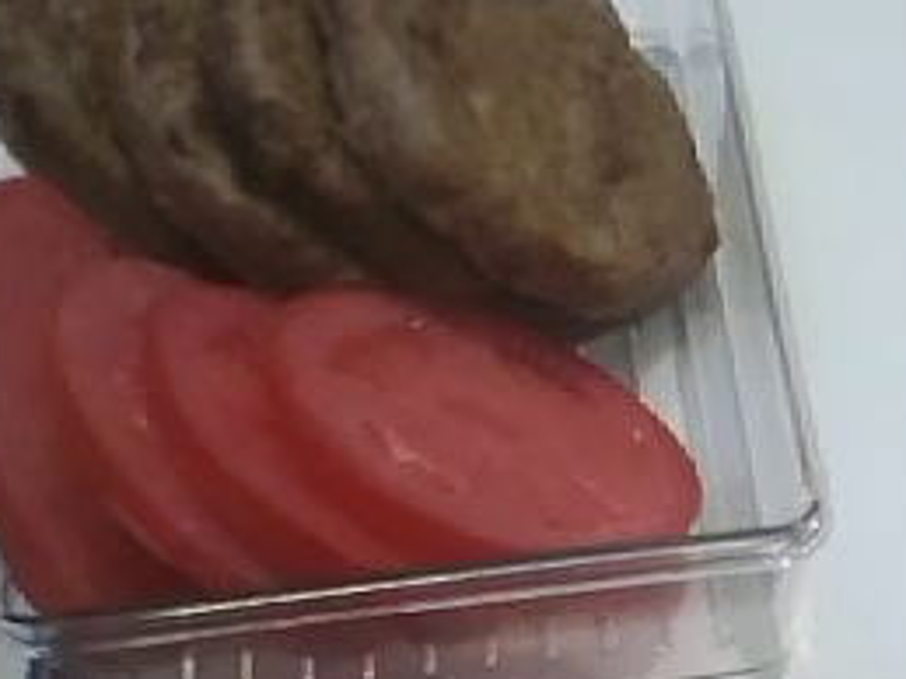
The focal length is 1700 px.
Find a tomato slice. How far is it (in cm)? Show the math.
Position in the image: (473, 435)
Opposite edges: (277, 398), (699, 482)
Apparent size = √((699 − 277)² + (482 − 398)²) = 430 px
Actual size ≈ 7.9 cm
Depth = focal length × actual size ÷ apparent size = 1700 × 7.9 ÷ 430 = 31.2 cm
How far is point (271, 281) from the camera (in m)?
0.317
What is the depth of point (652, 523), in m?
0.297
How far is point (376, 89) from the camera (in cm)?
30.7
